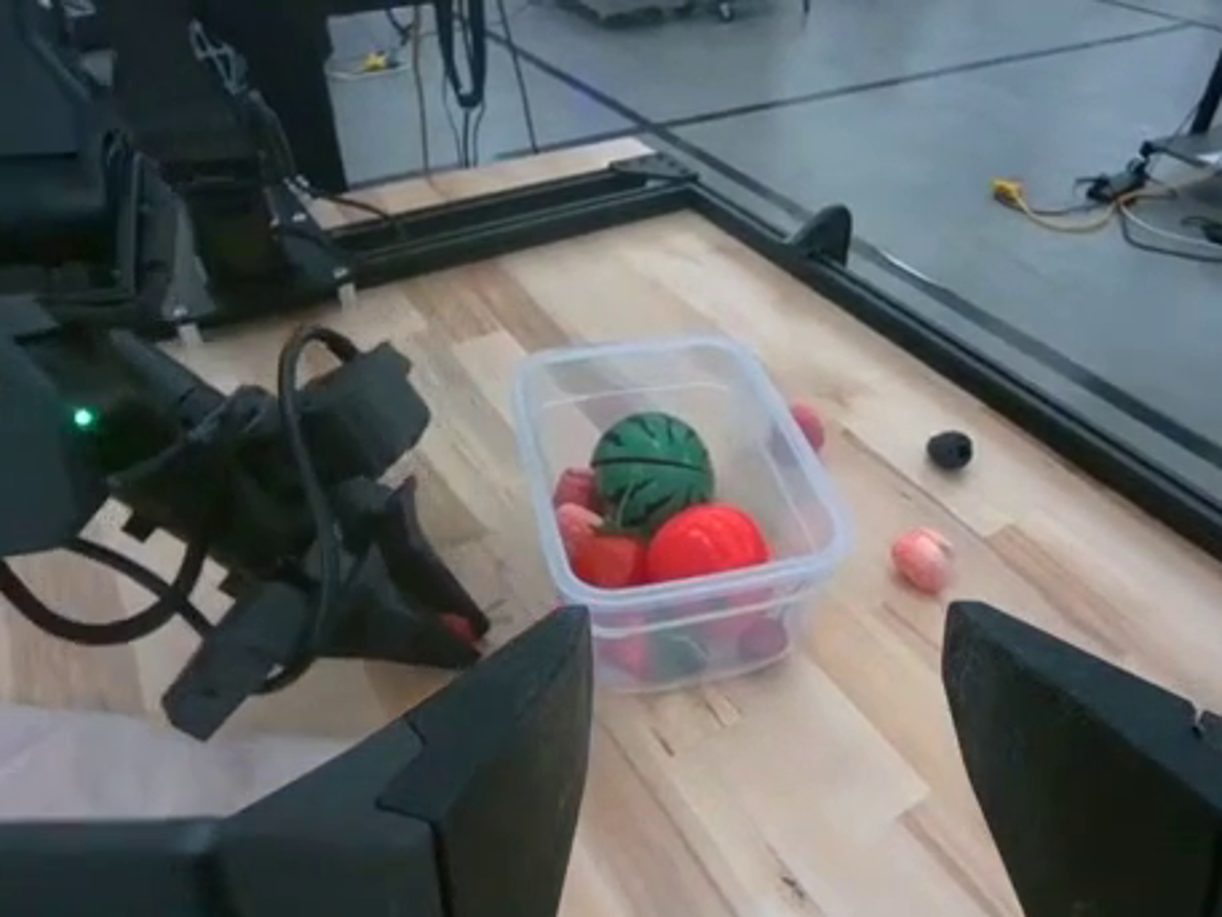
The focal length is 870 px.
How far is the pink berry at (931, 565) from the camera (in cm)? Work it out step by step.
Physical span: about 3.1 cm
Opposite edges: (902, 536), (947, 581)
Span in pixels = sqrt((947 - 902)^2 + (581 - 536)^2) = 64 px
Distance = focal length * physical span / span in pixels = 870 * 3.1 / 64 = 42.1 cm
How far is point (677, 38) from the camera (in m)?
4.200
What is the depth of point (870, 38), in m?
4.300
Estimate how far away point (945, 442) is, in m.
0.510
